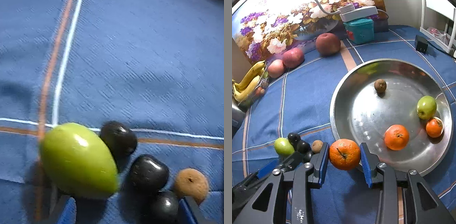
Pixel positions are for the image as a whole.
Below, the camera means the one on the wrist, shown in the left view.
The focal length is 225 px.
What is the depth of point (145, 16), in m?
0.203
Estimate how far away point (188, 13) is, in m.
0.220
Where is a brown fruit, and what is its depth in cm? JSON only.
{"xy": [191, 183], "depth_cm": 14.4}
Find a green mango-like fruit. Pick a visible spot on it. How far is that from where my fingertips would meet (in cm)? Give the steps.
Where the fingertips would meet: at (124, 198), depth ≈ 13.1 cm
Green mango-like fruit: at (80, 164), depth ≈ 11.9 cm
Forward = object depth - fingertip depth = 11.9 - 13.1 = -1.2 cm
Right of the fingertips ≈ -2.4 cm
Down from the fingertips ≈ -2.2 cm
Total distance = √(forward² + right² + down²) = √((-1.2)² + (-2.4)² + (-2.2)²) = 3.5 cm
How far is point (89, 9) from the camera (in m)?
0.191
